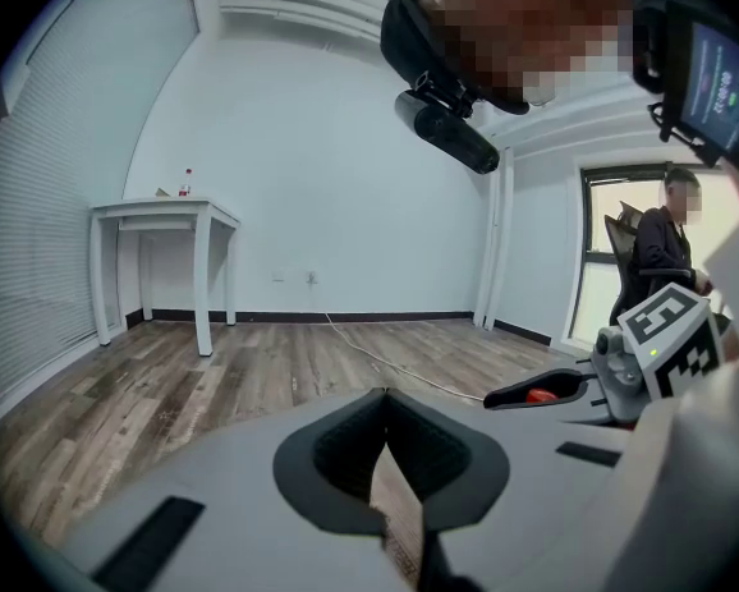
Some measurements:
the surface at [389, 115] → the surface at [276, 257] length: 5 ft.
true distance the surface at [220, 304] to the surface at [552, 293]: 9 ft.
which farther the surface at [536, 339] vs the surface at [262, 386]: The surface at [536, 339].
farther from viewpoint the surface at [389, 115] vs the surface at [230, 269]: The surface at [389, 115].
depth to the surface at [220, 304]: 4 ft.
